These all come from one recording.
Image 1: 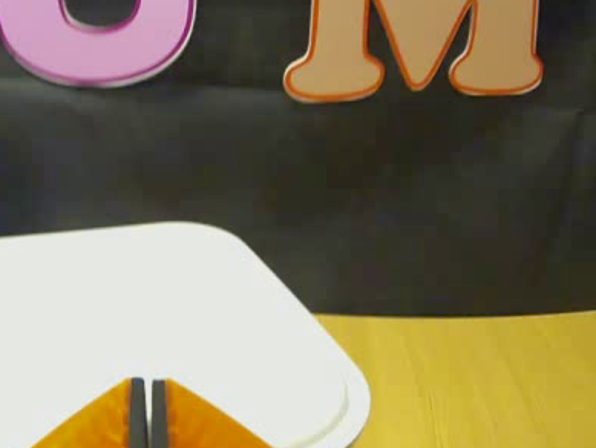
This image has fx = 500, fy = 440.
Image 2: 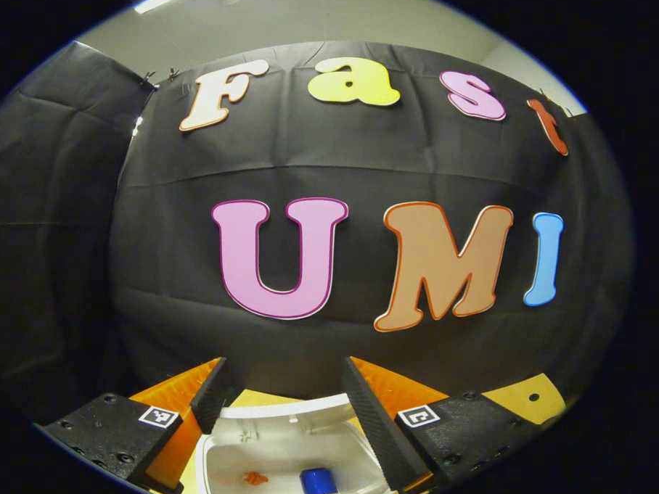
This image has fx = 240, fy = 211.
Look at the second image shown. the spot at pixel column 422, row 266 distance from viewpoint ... 16 inches
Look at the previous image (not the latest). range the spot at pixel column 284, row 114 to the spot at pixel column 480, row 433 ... 18 inches
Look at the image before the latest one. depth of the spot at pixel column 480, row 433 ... 18 inches
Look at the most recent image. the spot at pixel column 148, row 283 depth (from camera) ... 19 inches
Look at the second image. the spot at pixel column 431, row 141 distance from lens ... 16 inches
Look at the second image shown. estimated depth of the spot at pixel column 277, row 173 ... 18 inches
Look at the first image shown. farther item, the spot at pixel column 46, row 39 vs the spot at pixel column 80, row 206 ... the spot at pixel column 80, row 206
